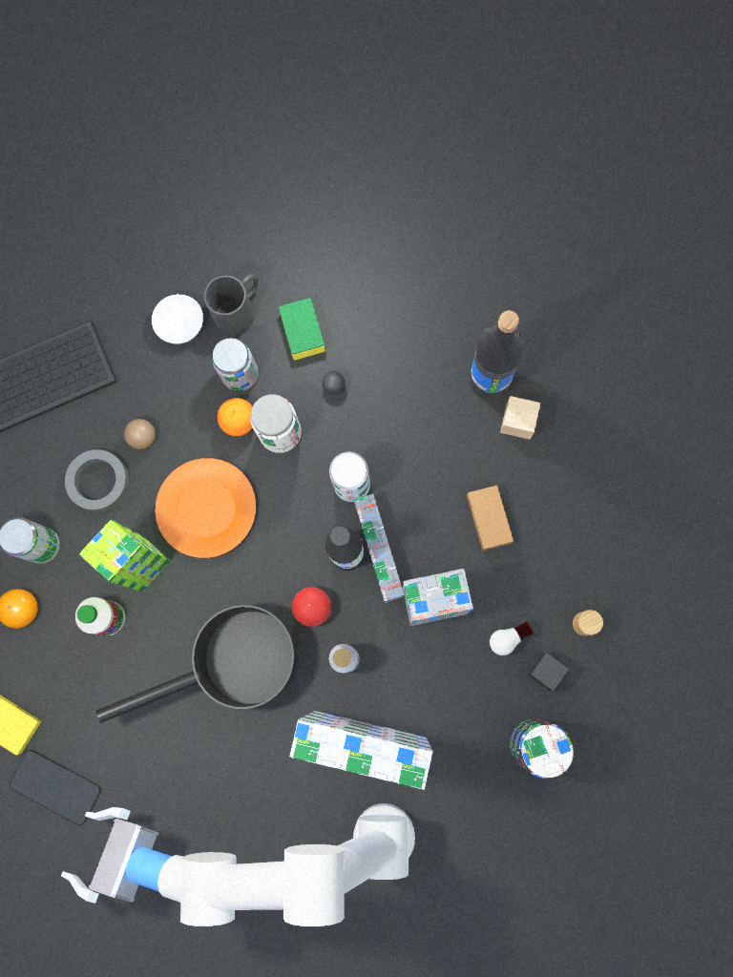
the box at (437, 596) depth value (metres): 1.49
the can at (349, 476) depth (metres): 1.58
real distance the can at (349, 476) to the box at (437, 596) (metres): 0.25
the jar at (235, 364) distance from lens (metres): 1.64
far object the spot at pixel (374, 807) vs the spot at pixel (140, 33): spot at pixel (140, 33)
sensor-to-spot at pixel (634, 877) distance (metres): 1.56
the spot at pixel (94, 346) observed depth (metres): 1.75
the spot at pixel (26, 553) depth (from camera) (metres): 1.58
